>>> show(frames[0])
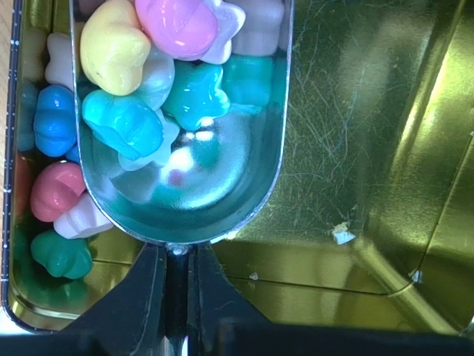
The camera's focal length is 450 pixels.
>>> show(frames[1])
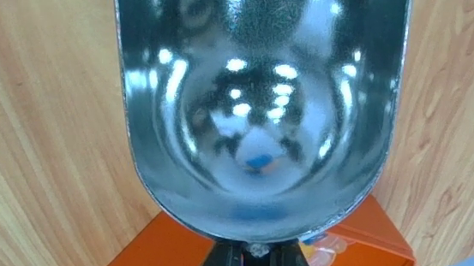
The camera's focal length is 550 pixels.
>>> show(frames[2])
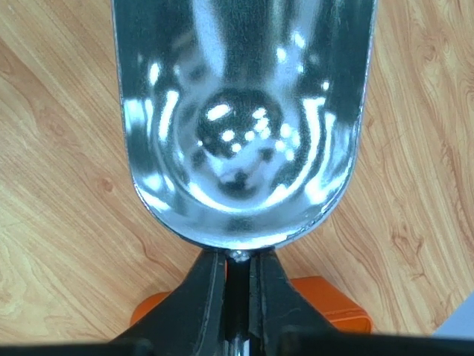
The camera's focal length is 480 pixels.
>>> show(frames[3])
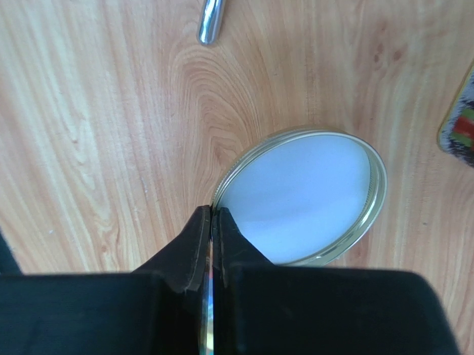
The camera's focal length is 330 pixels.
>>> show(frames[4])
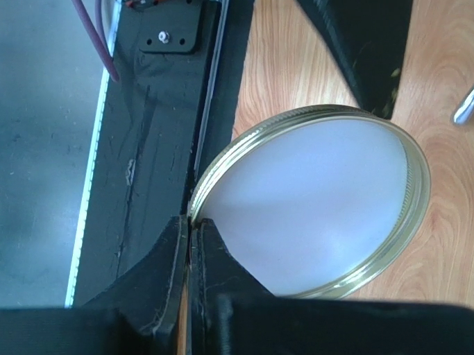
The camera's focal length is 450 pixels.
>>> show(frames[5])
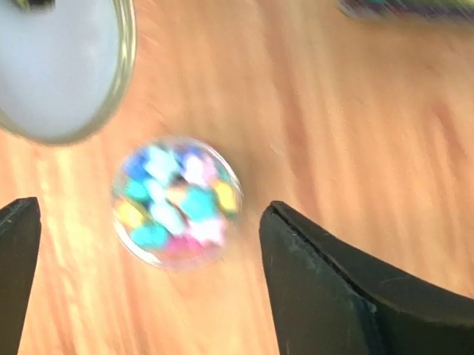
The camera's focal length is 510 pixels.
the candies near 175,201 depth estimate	333 mm.
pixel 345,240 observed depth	384 mm.
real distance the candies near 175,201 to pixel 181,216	10 mm.
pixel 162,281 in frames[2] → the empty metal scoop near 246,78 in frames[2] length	253 mm.
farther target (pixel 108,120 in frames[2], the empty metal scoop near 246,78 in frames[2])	Pixel 108,120 in frames[2].
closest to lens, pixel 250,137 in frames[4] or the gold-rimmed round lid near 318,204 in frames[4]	Pixel 250,137 in frames[4].
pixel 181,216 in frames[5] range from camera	333 mm.
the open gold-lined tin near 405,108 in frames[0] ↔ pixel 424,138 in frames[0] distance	17 mm.
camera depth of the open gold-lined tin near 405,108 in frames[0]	220 mm.
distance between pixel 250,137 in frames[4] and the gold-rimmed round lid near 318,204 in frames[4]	43 mm.
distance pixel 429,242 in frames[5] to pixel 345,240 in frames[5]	56 mm.
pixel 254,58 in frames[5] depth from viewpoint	366 mm.
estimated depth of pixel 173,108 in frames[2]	109 mm.
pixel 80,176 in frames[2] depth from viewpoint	283 mm.
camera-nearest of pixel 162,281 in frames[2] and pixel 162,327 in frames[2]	Pixel 162,327 in frames[2].
